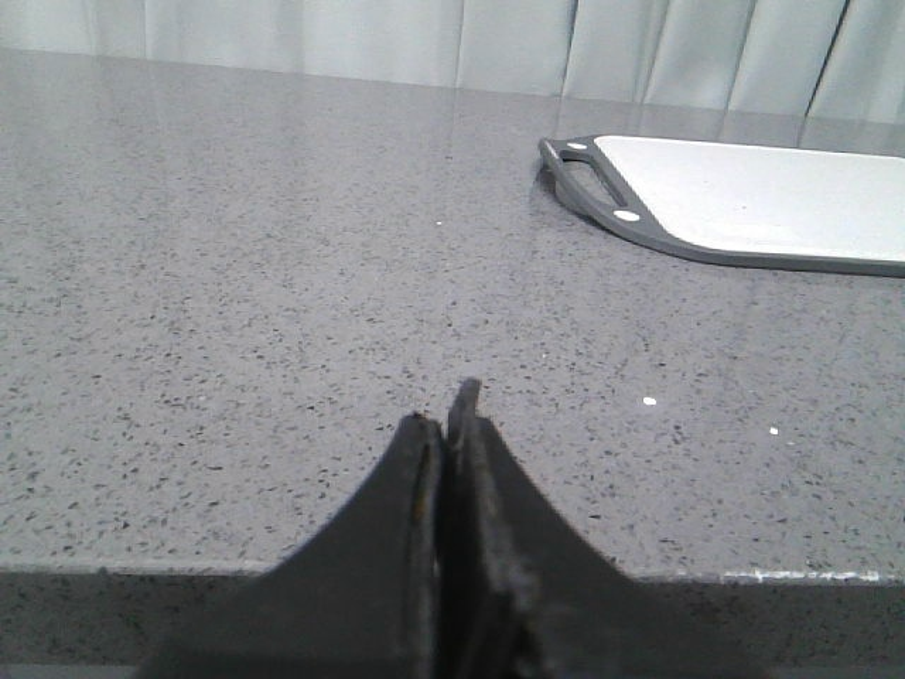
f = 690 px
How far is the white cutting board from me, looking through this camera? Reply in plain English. Close to 46.3 centimeters.
